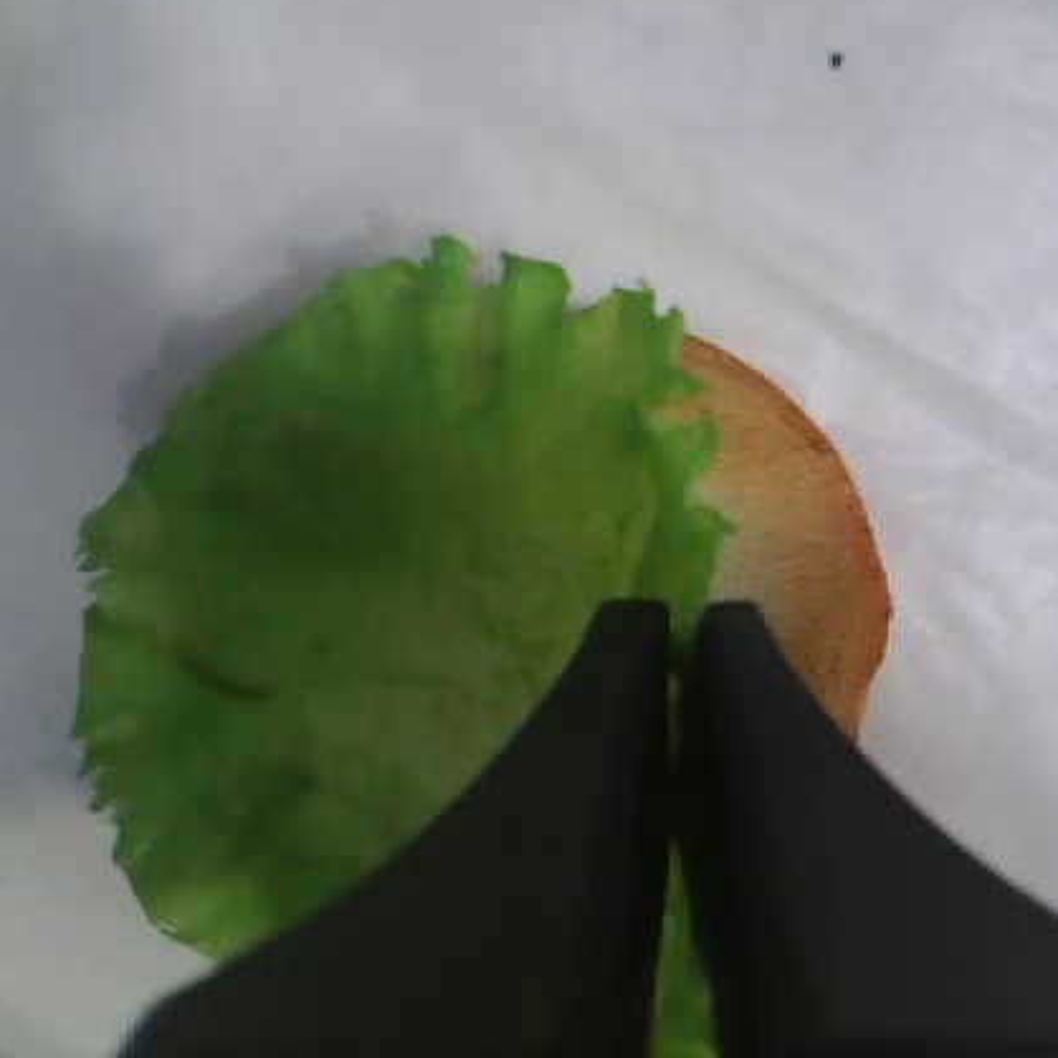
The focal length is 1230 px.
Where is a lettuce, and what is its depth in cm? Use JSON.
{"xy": [358, 606], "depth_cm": 16.3}
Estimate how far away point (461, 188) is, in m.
0.177
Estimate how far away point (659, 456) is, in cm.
15.6
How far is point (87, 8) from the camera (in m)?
0.178
